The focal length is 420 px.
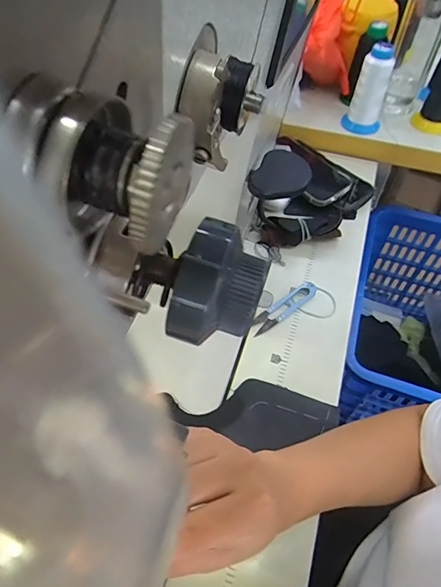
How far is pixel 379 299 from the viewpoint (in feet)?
3.470

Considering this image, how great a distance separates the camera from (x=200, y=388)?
1.439 ft

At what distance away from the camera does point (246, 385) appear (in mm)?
443

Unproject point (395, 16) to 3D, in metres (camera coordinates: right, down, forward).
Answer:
(0.255, -0.404, 0.611)

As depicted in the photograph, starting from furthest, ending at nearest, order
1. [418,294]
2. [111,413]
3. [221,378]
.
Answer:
[418,294] > [221,378] > [111,413]

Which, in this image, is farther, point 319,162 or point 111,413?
point 319,162

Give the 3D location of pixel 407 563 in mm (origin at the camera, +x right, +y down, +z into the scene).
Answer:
(125, 181, 281)

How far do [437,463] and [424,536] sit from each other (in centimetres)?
6.3

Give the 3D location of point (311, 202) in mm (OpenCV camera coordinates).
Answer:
(129, -130, 594)

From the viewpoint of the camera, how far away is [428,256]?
0.906 meters

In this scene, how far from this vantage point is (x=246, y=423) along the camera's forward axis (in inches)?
16.59

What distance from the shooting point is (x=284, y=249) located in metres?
0.554

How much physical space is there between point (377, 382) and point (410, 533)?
0.360m

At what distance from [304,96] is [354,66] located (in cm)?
9.0

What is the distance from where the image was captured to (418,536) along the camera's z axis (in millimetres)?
287

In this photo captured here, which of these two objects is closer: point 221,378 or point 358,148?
point 221,378

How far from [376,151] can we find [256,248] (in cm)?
28.6

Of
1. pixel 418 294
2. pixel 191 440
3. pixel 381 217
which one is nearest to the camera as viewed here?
pixel 191 440

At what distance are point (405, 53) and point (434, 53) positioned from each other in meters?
0.051

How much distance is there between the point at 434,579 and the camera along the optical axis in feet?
0.841

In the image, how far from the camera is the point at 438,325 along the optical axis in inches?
34.45

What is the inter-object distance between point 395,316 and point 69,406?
0.873 m

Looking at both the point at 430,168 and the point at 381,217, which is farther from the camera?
the point at 381,217
